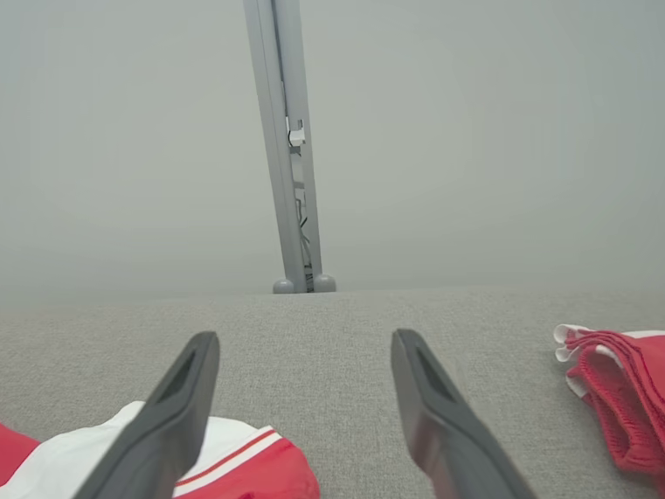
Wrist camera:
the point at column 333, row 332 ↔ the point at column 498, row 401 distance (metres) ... 0.149
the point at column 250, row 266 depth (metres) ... 0.764
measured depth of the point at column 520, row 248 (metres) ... 0.739
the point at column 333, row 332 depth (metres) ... 0.383
